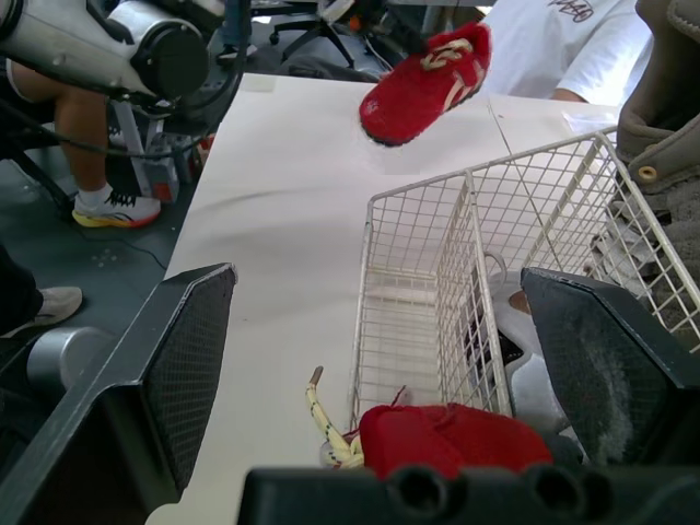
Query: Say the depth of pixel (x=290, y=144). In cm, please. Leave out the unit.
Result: 52.3
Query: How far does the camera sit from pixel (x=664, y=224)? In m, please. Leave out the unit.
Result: 0.221
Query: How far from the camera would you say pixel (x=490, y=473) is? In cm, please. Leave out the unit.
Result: 5.0
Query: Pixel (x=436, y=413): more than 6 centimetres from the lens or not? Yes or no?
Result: yes
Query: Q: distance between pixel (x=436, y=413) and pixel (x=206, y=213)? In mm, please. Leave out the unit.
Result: 360
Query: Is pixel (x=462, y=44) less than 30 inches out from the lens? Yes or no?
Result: yes
